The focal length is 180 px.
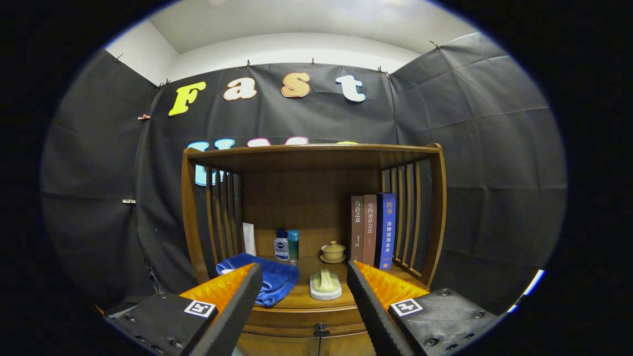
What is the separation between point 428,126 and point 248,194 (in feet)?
3.54

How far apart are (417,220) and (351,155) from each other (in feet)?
0.88

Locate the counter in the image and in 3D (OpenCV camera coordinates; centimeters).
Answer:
(302, 301), at (-2.8, 32.0, 32.2)

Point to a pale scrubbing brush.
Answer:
(325, 284)

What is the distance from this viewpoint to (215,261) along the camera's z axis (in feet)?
1.21

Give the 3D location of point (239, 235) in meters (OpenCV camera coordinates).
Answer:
(-0.260, 0.219, 0.547)

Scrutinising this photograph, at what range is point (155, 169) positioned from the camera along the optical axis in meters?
0.83

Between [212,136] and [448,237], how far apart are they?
1.51 metres

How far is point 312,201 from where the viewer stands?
649 mm

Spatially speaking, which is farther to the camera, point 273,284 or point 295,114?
point 295,114

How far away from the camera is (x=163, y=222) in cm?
79.7

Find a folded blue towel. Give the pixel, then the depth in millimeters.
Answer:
(268, 277), 350 millimeters

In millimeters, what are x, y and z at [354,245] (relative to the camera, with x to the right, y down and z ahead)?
(113, 220, 485)

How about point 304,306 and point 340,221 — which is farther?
point 340,221

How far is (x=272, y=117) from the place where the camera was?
1.05 m

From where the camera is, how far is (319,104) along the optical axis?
1.10 metres

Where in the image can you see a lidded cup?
(333, 252)

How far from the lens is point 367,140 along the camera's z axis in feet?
3.62

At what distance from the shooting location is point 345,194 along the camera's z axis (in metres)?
0.66

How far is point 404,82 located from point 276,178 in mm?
1285
